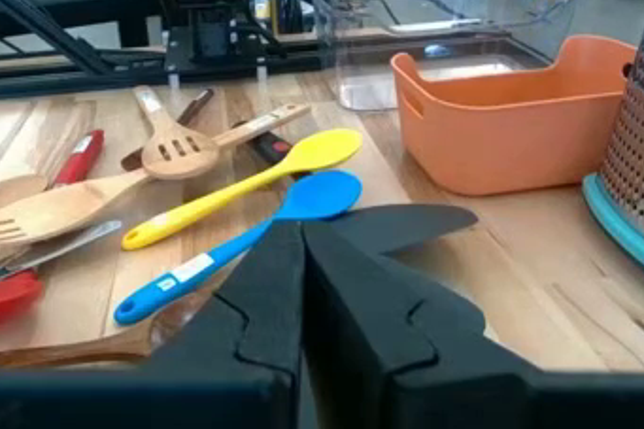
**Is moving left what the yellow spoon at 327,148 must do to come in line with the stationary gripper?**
yes

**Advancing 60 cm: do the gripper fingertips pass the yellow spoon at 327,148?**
yes

